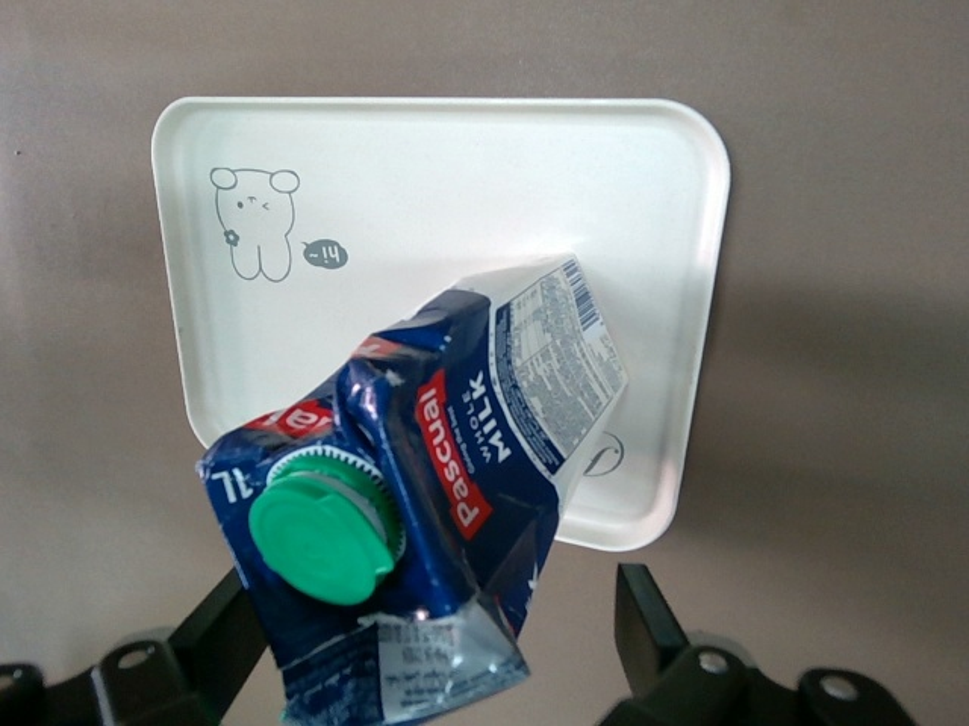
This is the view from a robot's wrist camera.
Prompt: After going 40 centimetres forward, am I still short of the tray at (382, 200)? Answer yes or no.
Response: No.

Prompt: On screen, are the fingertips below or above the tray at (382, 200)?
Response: Below.

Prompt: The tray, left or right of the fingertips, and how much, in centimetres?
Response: 4.3 centimetres left.

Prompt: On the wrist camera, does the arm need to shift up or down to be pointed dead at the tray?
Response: Up.

